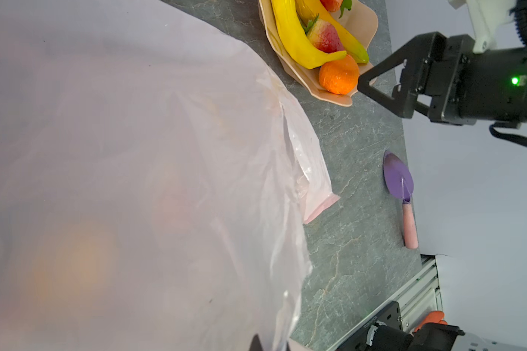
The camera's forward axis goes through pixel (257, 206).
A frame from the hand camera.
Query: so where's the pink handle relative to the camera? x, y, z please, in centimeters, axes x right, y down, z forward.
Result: (34.0, 4.6, 57.3)
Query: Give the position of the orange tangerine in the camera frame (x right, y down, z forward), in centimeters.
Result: (10.7, -16.8, 34.5)
